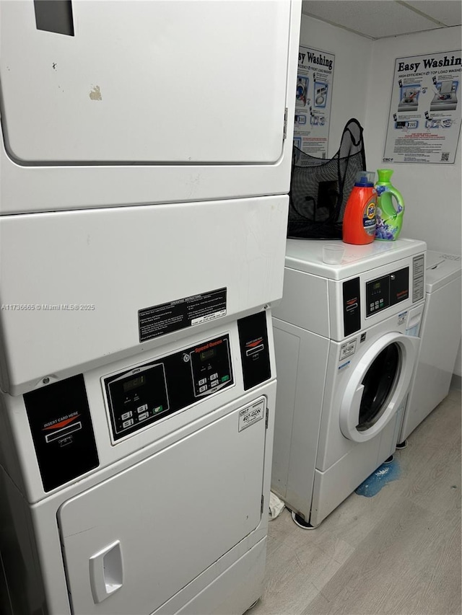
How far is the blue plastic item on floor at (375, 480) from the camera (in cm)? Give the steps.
Endpoints: (357, 494), (398, 462)
True span ~ 25.7 cm
Apparent span = sqrt((398 - 357)**2 + (494 - 462)**2) = 52 px
Focal length ~ 440 px
Depth = focal length * true span / apparent span = 440 * 25.7 / 52 = 217.5 cm
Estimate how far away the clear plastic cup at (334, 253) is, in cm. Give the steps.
Endpoints: (322, 254), (344, 254)
True span ~ 8.4 cm
Apparent span = 344 - 322 = 22 px
Depth = focal length * true span / apparent span = 440 * 8.4 / 22 = 168.0 cm
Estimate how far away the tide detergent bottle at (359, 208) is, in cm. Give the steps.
Endpoints: (361, 172), (359, 245)
True span ~ 30.8 cm
Apparent span = sqrt((361 - 359)**2 + (245 - 172)**2) = 73 px
Depth = focal length * true span / apparent span = 440 * 30.8 / 73 = 185.6 cm
